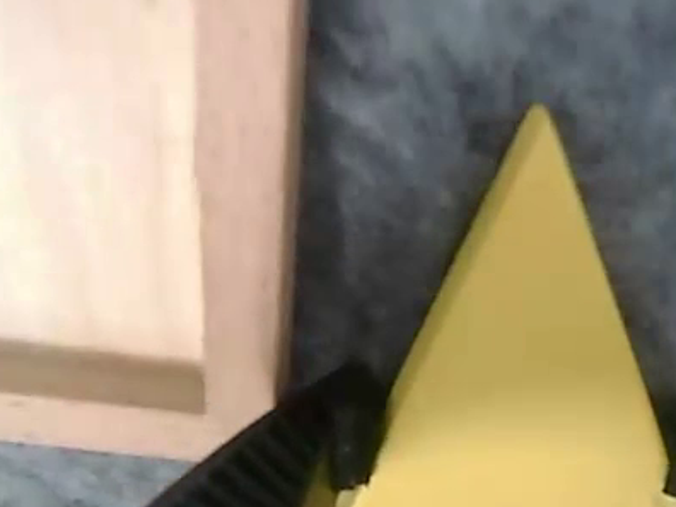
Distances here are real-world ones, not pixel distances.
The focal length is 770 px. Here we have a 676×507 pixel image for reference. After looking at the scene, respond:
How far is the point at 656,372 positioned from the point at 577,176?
0.034 m

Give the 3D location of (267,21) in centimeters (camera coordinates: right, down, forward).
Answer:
(-0.7, -2.4, 8.3)

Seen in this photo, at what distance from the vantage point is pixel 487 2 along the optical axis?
3.26 inches

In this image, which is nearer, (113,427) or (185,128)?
(185,128)

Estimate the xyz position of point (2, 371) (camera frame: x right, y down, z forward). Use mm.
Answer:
(-49, 18, 121)

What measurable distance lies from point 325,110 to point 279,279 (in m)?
0.023

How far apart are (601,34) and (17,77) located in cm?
6.9

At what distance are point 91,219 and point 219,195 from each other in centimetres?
2.2

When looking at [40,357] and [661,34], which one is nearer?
[661,34]

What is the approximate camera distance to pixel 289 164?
0.095 metres

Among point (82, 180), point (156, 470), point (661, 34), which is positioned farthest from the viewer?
point (156, 470)

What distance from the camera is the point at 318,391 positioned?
11.5cm

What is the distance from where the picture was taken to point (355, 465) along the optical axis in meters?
0.113

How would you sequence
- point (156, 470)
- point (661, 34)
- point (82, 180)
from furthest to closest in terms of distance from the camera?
point (156, 470) > point (82, 180) > point (661, 34)

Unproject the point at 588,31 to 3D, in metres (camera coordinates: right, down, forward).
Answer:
(0.027, -0.024, 0.082)

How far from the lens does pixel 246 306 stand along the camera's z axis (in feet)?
0.348

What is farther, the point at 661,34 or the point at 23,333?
the point at 23,333

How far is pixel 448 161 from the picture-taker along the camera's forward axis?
0.311 feet

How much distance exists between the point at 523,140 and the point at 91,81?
0.052m

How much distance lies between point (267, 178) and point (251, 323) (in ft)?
0.076

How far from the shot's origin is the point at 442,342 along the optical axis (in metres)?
0.106

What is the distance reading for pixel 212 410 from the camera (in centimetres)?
11.8

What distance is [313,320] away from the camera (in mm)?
114
